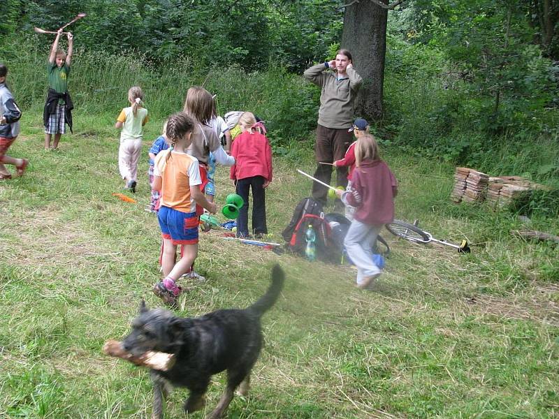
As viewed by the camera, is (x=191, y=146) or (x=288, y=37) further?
(x=288, y=37)

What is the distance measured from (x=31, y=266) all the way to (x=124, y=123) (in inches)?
141

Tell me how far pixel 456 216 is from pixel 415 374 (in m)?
4.86

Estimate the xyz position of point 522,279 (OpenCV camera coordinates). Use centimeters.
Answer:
(264, 76, 625)

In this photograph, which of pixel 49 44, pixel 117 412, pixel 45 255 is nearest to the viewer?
pixel 117 412

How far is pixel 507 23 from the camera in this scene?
426 inches

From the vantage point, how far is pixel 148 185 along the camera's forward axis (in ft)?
29.5

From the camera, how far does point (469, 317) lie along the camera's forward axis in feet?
17.3

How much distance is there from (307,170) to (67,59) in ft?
15.4

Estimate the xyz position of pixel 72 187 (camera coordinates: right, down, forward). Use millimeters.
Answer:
(-2877, -306, 7980)

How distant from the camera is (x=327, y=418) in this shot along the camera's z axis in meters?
3.57

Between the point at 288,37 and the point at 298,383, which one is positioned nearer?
the point at 298,383

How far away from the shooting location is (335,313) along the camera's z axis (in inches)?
206

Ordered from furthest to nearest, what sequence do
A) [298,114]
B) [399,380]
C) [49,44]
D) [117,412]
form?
[49,44] → [298,114] → [399,380] → [117,412]

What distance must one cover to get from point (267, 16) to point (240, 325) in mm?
16897

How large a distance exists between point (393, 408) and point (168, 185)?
2.39 m

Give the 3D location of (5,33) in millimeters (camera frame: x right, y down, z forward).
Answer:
(-7366, -4720, 15438)

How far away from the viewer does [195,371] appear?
3027 mm

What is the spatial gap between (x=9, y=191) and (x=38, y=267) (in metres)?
2.62

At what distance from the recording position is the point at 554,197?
844cm

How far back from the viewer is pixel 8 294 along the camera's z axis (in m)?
4.71

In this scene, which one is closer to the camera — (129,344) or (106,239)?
(129,344)

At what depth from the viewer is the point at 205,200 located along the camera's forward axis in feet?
15.1
